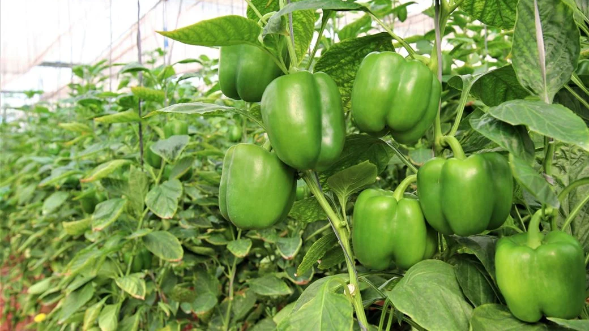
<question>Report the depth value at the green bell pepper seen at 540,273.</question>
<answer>Looks like 21.7 inches.</answer>
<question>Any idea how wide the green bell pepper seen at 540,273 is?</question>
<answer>It's about 3.4 inches across.</answer>
